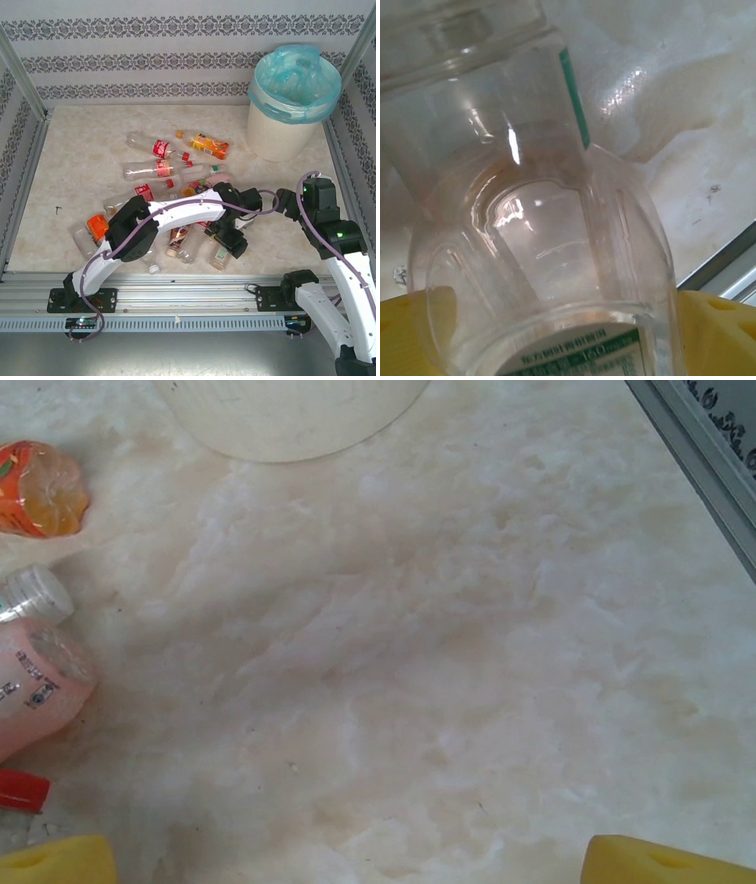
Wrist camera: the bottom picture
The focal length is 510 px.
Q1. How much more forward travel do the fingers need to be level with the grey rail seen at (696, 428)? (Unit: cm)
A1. It's 34.0 cm.

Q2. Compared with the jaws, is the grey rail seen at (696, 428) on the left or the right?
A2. My answer: right.

